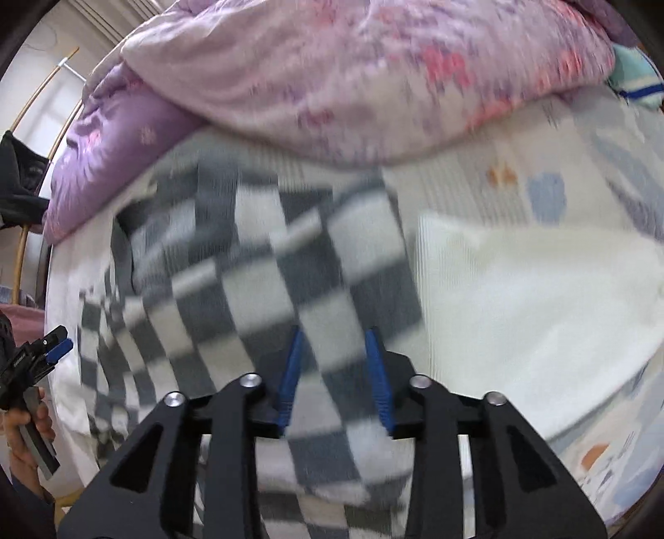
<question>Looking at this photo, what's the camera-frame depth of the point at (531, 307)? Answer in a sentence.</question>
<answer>That's 158 mm.</answer>
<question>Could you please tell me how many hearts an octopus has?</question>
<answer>Three hearts.</answer>
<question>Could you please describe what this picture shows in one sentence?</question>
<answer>A gripper with two blue-tipped black fingers is above a bed-like surface with a grey and white checked cloth, a plain white cloth and floral bedding, while a hand holds another black device at the left edge.</answer>
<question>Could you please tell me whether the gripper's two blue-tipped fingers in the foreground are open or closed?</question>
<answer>They are open.</answer>
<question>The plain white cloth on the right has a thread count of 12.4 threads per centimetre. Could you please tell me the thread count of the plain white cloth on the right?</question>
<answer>Its thread count is 12.4 threads per centimetre.</answer>
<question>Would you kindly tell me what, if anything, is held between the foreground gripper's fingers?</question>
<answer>Nothing is held between the gripper's fingers.</answer>
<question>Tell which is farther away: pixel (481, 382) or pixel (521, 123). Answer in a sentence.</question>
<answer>That would be pixel (521, 123).</answer>
